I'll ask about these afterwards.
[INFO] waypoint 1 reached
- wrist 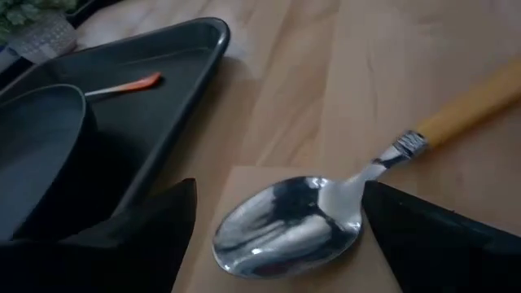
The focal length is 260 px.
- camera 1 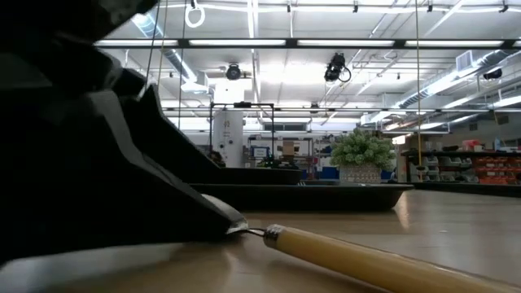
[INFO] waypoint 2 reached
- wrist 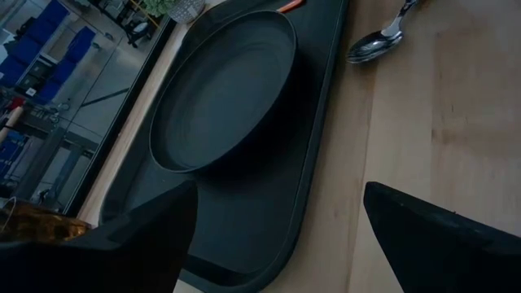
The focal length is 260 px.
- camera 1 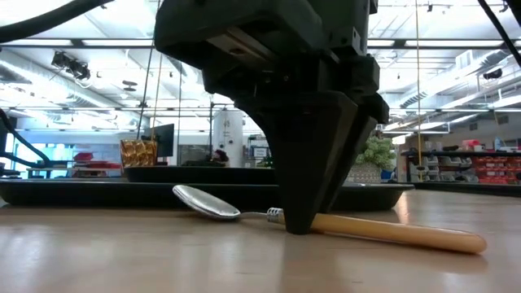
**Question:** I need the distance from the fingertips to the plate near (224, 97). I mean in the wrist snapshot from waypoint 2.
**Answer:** Around 0.297 m to the plate near (224, 97).

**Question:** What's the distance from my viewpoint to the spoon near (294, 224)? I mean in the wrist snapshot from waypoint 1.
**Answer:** Somewhere near 0.114 m.

